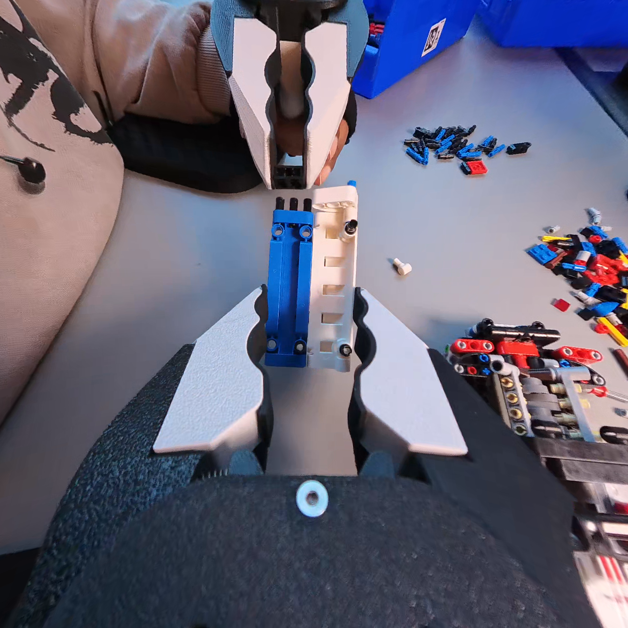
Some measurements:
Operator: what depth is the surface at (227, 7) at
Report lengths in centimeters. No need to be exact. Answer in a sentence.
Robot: The surface at (227, 7) has a depth from the camera of 15 cm.
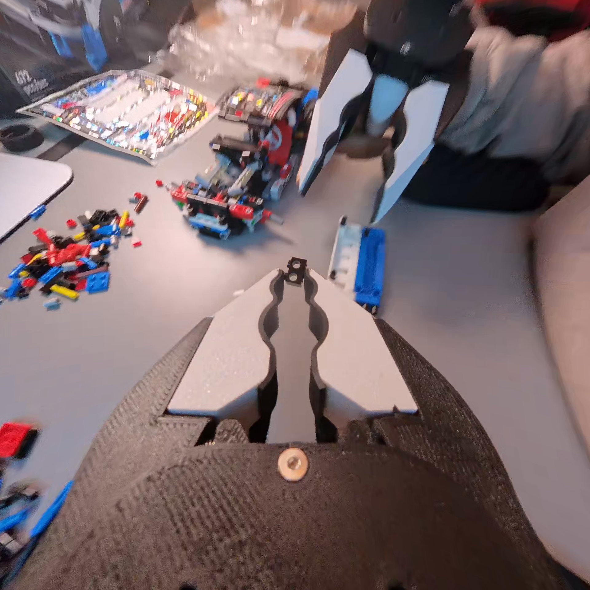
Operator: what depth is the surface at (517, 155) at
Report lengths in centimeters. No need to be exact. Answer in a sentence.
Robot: The surface at (517, 155) has a depth from the camera of 28 cm.
